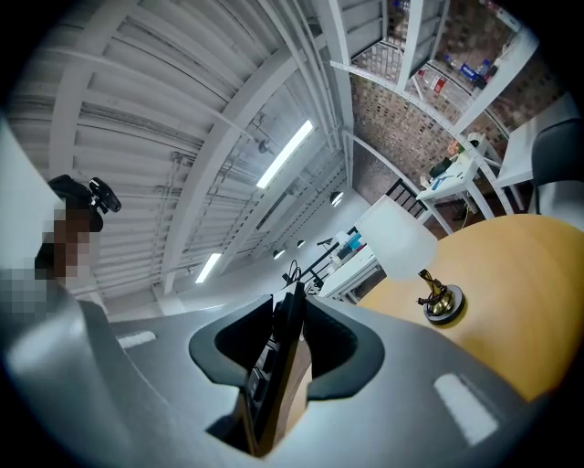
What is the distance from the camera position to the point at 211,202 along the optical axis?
2.361 meters

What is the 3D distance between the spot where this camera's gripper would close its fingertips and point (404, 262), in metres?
0.306

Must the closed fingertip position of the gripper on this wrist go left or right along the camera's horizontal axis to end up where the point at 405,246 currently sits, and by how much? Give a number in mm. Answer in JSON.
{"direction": "right", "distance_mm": 263}

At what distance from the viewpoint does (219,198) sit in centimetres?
244.7

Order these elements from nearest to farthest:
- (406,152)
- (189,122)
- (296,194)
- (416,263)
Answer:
(416,263), (189,122), (406,152), (296,194)

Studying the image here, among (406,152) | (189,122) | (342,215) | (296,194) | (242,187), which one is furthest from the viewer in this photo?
(342,215)

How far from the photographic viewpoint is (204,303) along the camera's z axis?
343.3cm

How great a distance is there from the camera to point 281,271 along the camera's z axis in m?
5.032

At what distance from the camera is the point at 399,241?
0.856ft

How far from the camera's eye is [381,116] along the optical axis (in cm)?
150.5

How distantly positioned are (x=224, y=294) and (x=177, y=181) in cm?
394.4

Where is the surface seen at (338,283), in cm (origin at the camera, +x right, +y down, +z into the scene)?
(49.3, 55.5, 131.2)

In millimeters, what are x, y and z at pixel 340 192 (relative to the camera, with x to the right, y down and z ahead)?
(1610, -1174, 4129)

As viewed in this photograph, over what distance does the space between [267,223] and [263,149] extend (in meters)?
2.641

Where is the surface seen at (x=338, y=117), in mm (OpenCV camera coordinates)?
(1010, -2302, 2283)

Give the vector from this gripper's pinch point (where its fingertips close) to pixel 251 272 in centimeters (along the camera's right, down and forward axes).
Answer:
(-145.7, 159.5, 490.6)

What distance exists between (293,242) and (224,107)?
4.451 meters

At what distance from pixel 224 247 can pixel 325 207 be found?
11.992 ft

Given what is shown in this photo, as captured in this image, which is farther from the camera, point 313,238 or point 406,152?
point 313,238

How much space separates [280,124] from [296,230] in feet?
11.800

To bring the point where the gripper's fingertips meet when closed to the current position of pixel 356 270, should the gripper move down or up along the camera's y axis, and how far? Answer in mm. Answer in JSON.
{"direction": "down", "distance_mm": 338}

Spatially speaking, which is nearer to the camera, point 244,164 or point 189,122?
point 189,122

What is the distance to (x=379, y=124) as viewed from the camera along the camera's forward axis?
1.717 meters

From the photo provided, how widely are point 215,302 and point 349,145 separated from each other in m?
6.015

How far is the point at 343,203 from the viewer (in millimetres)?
4650

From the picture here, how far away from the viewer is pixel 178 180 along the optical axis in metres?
1.568

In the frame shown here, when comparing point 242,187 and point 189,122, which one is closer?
point 189,122
